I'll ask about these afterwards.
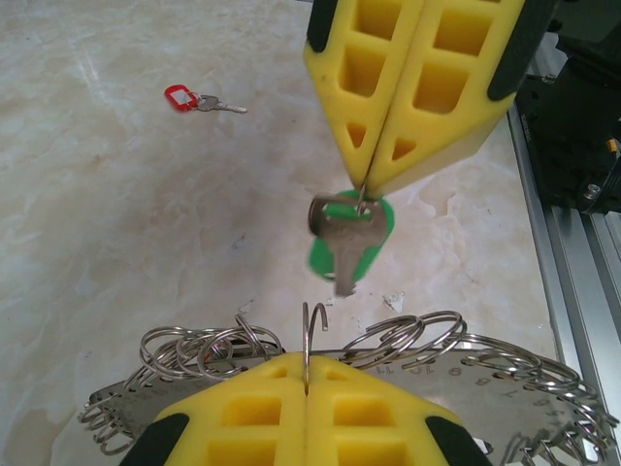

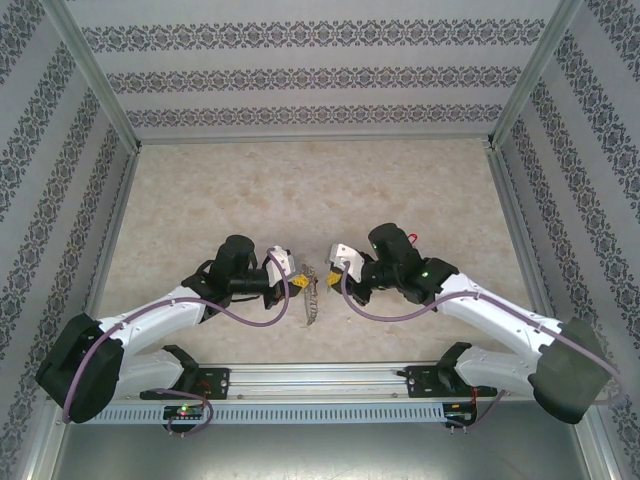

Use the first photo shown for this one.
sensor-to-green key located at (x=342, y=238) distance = 0.11 meters.
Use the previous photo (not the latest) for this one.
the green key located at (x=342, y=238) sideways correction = Right 0.01 meters.
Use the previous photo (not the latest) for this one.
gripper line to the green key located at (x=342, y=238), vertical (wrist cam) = Up 0.02 meters.
